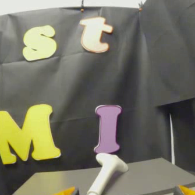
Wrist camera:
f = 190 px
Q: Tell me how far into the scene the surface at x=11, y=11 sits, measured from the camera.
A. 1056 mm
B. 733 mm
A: A
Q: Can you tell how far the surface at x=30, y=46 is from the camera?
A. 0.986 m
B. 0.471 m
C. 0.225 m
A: A
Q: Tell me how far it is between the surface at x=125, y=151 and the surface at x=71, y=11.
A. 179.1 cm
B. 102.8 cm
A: B
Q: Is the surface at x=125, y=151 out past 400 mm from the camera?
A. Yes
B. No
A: A
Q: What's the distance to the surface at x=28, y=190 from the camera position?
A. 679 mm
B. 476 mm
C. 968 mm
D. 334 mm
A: B
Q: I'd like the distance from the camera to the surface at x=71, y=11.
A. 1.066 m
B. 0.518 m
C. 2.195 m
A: A
